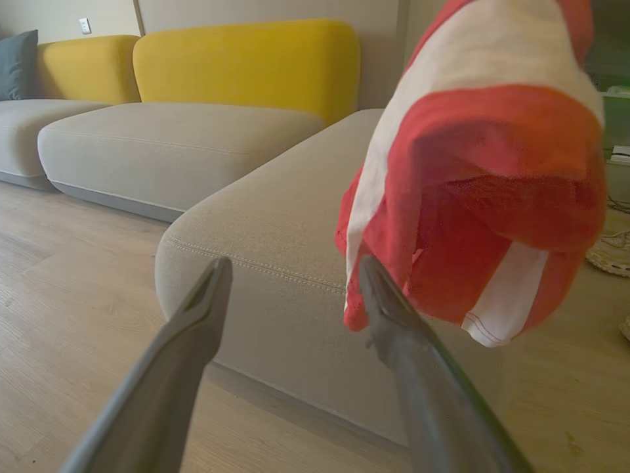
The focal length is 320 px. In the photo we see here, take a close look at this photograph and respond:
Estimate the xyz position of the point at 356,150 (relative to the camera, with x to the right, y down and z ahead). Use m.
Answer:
(0.099, -0.211, 0.789)

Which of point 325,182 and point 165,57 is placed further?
point 165,57

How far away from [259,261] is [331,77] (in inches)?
41.13

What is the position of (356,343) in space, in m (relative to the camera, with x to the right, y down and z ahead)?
(0.052, 0.134, 0.409)

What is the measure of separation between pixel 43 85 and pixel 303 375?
249.4 cm

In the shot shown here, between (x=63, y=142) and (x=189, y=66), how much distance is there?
0.65 metres

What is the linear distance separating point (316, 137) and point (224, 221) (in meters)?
0.51

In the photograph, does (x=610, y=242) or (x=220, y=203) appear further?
(x=610, y=242)

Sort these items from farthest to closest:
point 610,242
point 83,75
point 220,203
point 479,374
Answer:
point 83,75, point 610,242, point 220,203, point 479,374

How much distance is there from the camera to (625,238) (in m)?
0.94

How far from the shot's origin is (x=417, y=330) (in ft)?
0.26

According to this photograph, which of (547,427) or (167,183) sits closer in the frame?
(547,427)

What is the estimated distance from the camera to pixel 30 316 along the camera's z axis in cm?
82.8

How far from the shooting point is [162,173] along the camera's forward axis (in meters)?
1.04

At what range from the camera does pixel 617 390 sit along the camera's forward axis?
2.137 ft

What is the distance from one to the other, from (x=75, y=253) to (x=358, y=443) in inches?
42.66

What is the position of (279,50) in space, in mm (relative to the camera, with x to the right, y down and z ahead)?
(-147, -758, 1277)

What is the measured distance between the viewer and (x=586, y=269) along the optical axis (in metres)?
0.99

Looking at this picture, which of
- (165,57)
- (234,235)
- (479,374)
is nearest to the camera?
(479,374)

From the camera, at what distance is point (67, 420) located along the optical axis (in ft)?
1.98

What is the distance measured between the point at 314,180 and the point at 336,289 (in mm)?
279

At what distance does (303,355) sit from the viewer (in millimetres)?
463

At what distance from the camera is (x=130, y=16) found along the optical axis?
187.3 centimetres
